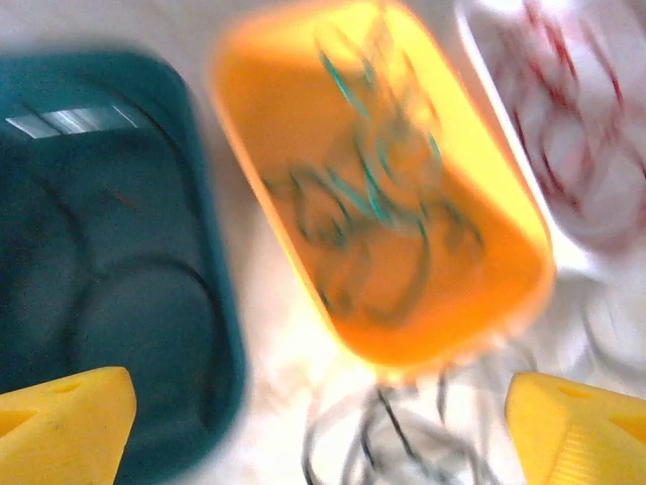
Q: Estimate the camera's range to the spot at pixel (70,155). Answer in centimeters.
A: 27.1 centimeters
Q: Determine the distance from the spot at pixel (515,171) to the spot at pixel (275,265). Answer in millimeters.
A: 175 millimeters
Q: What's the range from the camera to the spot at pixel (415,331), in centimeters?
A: 27.8 centimeters
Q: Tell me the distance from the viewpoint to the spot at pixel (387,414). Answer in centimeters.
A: 27.1 centimeters
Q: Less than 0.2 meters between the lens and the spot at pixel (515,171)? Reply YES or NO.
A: NO
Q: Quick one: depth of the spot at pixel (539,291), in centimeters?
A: 24.2 centimeters
